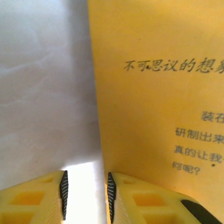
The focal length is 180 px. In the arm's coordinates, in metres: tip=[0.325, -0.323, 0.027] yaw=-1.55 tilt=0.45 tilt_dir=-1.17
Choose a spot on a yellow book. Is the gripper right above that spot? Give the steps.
Yellow book: pixel (164, 93)
Spot straight below the gripper: (80, 169)
Offset right in the picture ≈ 0.019 m
Offset up in the picture ≈ 0.048 m
Picture right, in the arm's axes = (cos(yaw), sin(yaw)) = (cos(-1.55), sin(-1.55)) = (0.021, -1.000)
Picture up, in the arm's axes = (-sin(yaw), cos(yaw)) = (1.000, 0.021)
Move = offset right × picture right + offset up × picture up = 0.019 × (0.021, -1.000) + 0.048 × (1.000, 0.021) = (0.048, -0.018) m
Goal = tip + move = (0.325, -0.323) + (0.048, -0.018) = (0.373, -0.341) m
Length of the move = √(0.048² + (-0.018)²) = 0.051 m
Lined up (within 0.02 m)? 0.051 ≥ 0.02, so no
